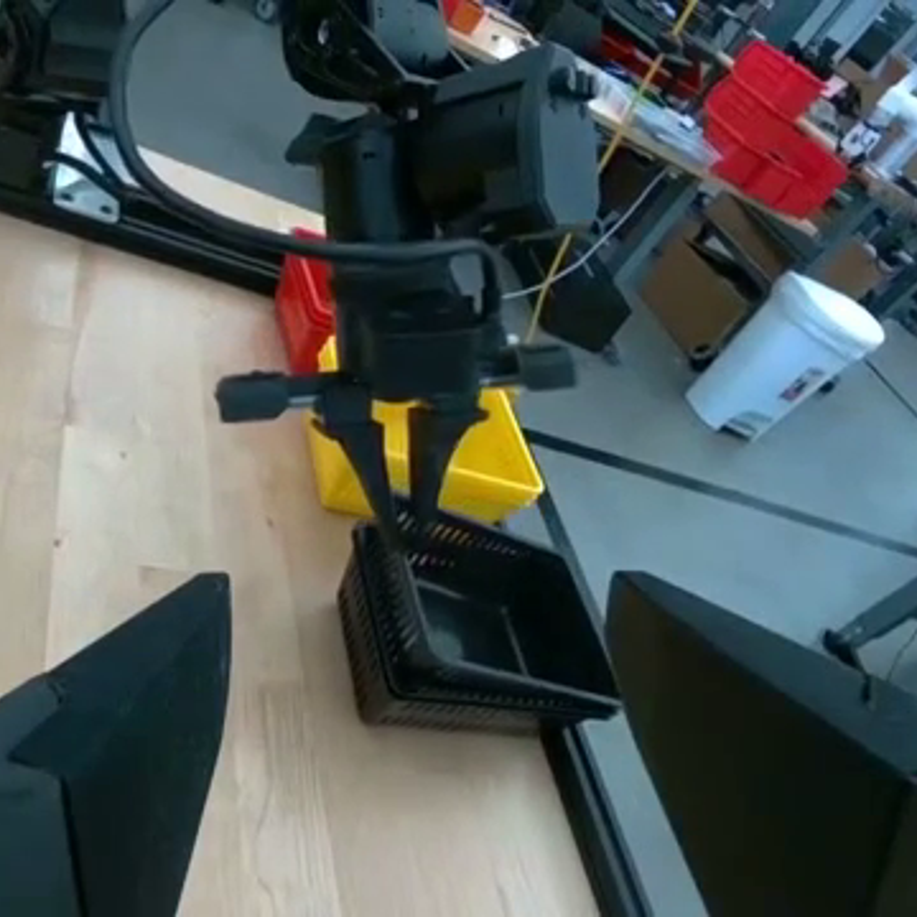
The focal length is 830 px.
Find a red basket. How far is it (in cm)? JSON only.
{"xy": [770, 75], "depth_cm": 254.0}
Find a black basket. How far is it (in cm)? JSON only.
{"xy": [469, 625], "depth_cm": 53.3}
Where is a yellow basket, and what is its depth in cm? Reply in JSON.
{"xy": [492, 482], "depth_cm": 54.6}
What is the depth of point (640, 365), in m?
3.302
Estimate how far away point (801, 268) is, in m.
3.227
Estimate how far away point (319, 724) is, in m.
0.439
